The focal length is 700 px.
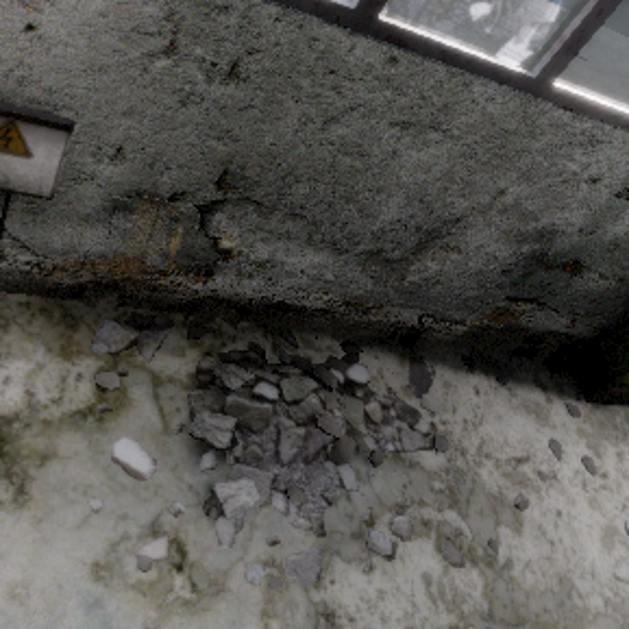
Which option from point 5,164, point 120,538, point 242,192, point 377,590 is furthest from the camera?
point 377,590

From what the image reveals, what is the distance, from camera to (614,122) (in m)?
4.68

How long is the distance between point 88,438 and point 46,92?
2.13m

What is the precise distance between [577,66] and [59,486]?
1351 cm

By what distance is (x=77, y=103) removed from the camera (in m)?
3.68

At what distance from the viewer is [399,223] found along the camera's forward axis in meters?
5.02

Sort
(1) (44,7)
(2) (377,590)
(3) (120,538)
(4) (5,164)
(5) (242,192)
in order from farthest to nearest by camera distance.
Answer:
1. (2) (377,590)
2. (5) (242,192)
3. (3) (120,538)
4. (4) (5,164)
5. (1) (44,7)

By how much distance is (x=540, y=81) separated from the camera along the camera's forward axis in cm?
425

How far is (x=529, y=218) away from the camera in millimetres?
5292

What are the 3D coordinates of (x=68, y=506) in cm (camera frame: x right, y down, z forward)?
(-146, 112, 416)

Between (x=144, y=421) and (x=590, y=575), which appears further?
(x=590, y=575)

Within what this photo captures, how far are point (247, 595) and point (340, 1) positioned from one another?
3489 millimetres

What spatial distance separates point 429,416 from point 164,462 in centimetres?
241

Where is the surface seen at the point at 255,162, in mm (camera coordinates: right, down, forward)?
(-365, -951, 4270)

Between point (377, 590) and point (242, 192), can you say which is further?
point (377, 590)

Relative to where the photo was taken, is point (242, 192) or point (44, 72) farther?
point (242, 192)

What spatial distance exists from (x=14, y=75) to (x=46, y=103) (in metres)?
0.22

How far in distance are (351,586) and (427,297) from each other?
240 cm

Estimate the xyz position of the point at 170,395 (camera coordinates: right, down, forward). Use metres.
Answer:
(-1.01, 0.56, 4.93)

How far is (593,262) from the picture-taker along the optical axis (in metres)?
5.97

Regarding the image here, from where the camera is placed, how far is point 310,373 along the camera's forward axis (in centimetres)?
558

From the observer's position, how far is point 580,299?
6433 millimetres

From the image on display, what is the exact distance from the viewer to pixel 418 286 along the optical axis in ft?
18.8
